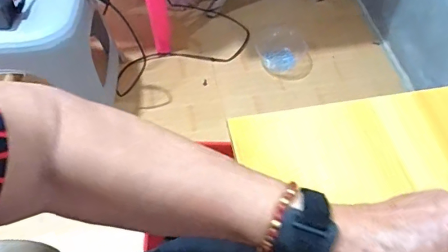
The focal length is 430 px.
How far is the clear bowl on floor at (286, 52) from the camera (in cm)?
117.9
